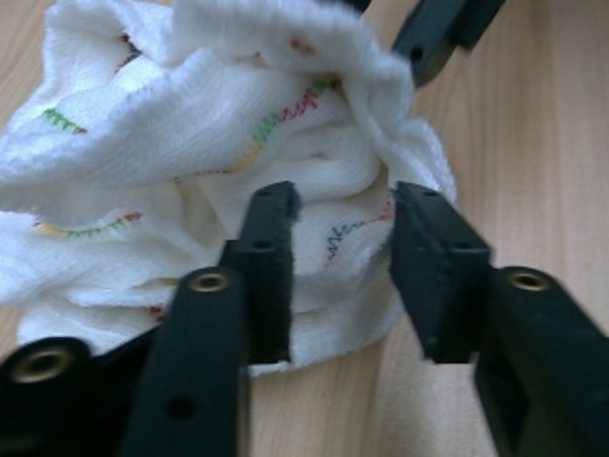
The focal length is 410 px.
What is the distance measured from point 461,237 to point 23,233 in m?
0.114

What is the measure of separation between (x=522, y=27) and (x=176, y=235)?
0.183 m

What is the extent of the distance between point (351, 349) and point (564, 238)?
0.084 m

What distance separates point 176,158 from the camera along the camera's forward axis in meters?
0.105

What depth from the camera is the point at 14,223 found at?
11.7 cm

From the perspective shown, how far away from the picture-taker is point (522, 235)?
0.141 m

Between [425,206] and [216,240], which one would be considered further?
[216,240]

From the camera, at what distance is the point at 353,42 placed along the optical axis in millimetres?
92

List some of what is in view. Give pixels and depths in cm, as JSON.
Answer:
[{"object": "cloth", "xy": [198, 143], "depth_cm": 11.0}]

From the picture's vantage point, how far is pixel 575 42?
0.595ft

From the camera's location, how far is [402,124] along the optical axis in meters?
0.105

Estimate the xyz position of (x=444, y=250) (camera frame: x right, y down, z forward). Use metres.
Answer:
(0.026, 0.004, 0.077)

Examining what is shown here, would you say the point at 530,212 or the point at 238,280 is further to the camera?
the point at 530,212

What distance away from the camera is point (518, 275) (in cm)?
7.4

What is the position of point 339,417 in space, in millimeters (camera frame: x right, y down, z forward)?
(10, 56, 121)

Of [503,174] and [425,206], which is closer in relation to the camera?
[425,206]

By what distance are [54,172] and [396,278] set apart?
0.084 m

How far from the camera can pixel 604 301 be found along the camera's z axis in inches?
5.06
